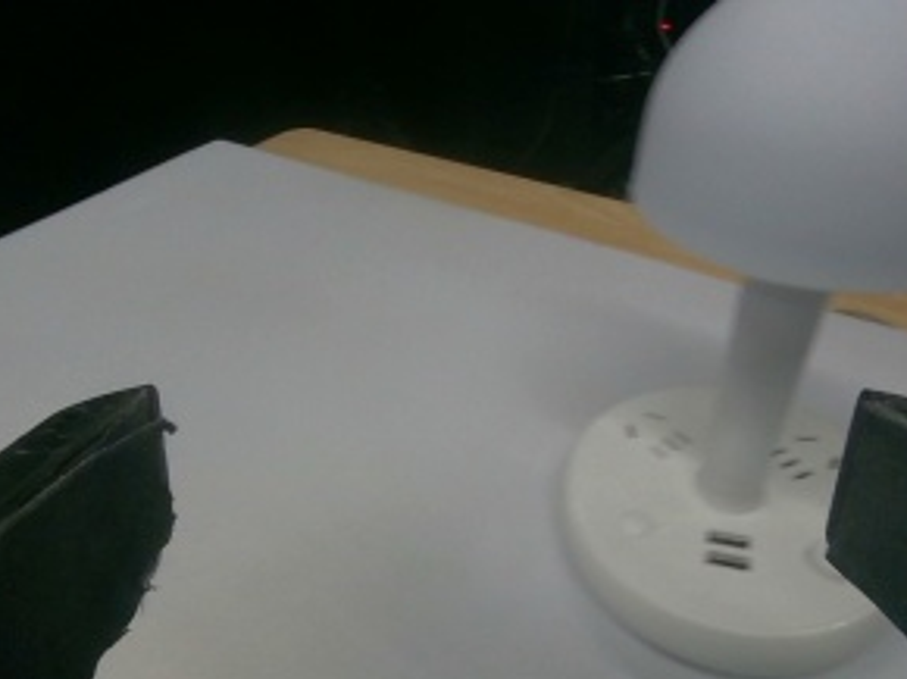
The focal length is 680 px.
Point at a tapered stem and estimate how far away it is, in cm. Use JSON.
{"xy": [780, 311], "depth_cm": 18.6}
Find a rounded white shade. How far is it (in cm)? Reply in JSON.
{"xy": [858, 123], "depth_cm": 13.3}
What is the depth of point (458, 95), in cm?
162.9
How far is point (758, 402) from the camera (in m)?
0.207
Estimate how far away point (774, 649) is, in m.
0.204
